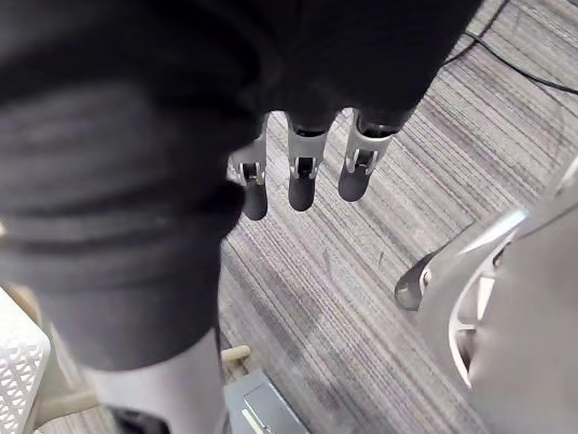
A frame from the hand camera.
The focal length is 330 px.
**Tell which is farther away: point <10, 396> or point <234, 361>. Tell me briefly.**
Point <234, 361> is further away.

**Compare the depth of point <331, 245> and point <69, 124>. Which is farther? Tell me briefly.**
I think point <331, 245>.

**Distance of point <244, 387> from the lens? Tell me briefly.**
The depth is 54.0 cm.

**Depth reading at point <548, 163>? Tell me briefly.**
Approximately 49.7 cm.

